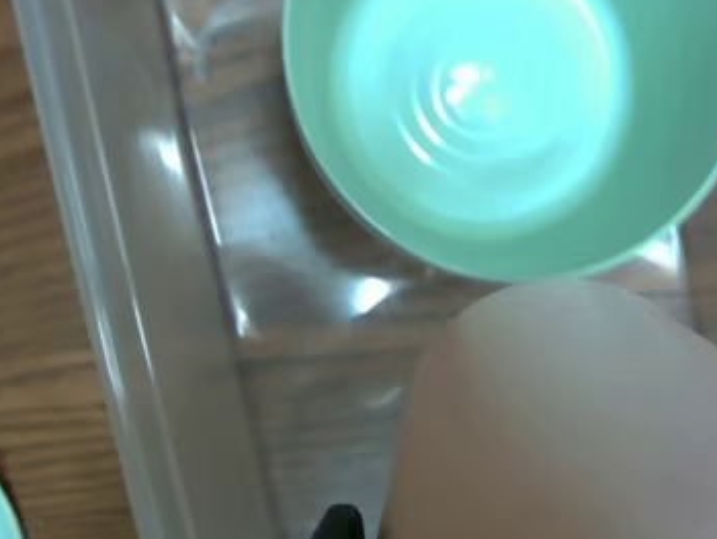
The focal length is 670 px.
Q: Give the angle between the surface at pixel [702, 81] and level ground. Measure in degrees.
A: 72
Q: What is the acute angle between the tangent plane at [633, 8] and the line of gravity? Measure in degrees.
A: 17
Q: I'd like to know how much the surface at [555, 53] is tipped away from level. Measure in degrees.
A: 7
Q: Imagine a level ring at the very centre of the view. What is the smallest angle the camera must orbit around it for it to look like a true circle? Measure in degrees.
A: 4
